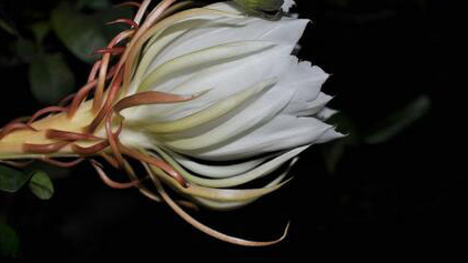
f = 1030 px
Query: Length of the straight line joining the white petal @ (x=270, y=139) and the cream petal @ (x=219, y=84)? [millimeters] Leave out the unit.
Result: 35
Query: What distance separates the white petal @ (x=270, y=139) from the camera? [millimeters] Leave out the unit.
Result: 469
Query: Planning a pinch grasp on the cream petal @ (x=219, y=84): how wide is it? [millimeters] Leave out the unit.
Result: 15
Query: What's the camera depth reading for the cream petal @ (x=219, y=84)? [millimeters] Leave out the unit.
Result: 461
